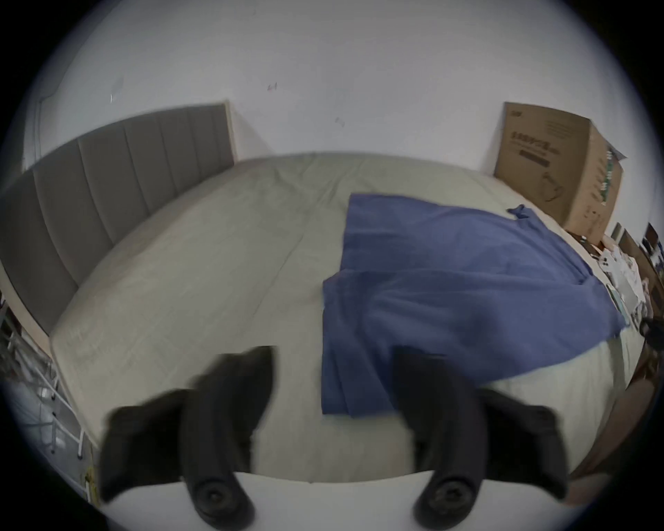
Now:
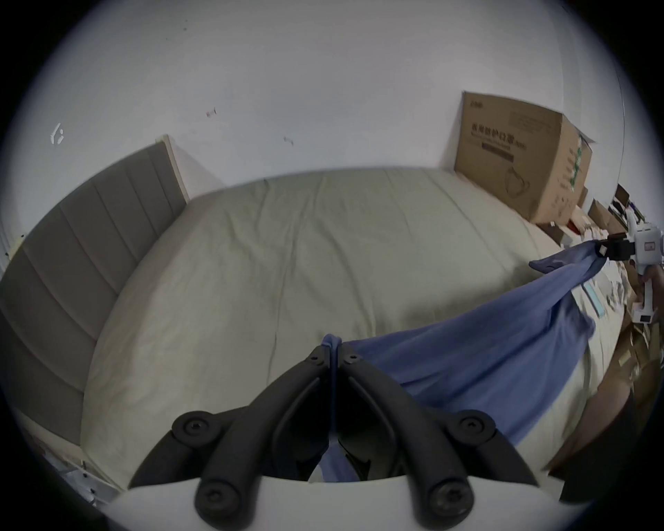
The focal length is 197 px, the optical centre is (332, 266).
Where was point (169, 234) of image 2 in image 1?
[215, 179]
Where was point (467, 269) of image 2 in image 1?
[499, 231]
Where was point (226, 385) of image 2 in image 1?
[233, 266]
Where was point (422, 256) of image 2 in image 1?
[455, 212]
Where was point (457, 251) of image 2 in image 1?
[489, 218]
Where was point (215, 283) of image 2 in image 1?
[253, 202]
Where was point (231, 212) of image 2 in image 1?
[278, 168]
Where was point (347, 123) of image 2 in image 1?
[395, 114]
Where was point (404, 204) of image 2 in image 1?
[442, 182]
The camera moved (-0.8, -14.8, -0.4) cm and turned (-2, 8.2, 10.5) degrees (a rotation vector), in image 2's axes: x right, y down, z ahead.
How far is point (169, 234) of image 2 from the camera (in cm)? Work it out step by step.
Same point in image 1: (215, 179)
Lens distortion: too large to triangulate
Depth by eye ≈ 55.9 cm
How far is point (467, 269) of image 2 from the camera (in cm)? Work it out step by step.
Same point in image 1: (499, 231)
Lens distortion: too large to triangulate
Depth by eye ≈ 35.3 cm
